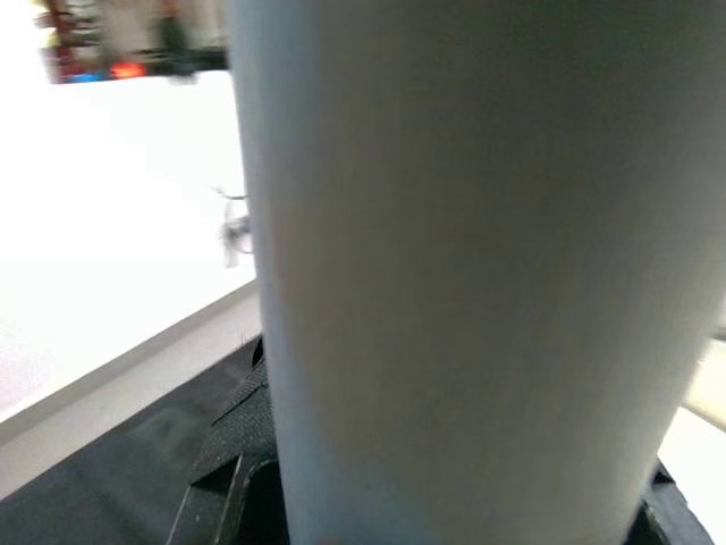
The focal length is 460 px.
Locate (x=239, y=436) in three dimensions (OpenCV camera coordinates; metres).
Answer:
(-0.018, 0.025, 0.067)

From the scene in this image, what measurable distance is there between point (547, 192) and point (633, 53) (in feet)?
0.041

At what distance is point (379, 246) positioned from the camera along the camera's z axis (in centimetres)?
4.3

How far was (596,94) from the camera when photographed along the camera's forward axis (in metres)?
0.037

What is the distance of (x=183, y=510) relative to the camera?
0.194 ft

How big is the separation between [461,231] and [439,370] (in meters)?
0.015

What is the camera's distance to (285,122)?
43mm

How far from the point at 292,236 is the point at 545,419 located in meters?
0.034

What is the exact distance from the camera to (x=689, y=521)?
61mm

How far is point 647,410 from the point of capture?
5.3 centimetres

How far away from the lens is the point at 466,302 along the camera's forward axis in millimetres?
44

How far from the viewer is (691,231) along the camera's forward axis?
0.139ft

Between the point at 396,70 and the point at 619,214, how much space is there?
2.3cm

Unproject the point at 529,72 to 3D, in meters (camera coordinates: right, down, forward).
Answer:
(0.013, -0.016, 0.036)

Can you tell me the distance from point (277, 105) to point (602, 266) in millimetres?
34

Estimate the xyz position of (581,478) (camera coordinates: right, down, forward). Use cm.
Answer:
(2.6, 2.5, 5.5)

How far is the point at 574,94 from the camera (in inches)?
1.45
